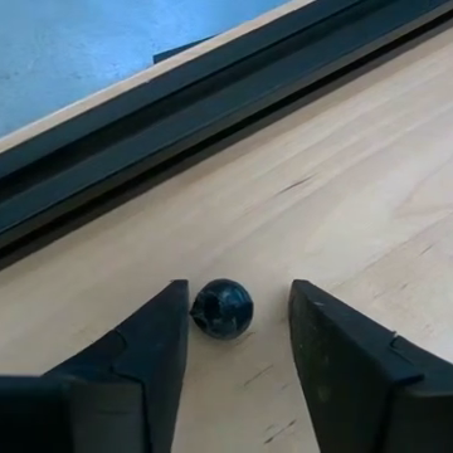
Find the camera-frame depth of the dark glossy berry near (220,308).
~97 millimeters.

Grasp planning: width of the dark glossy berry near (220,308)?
~15 millimeters.

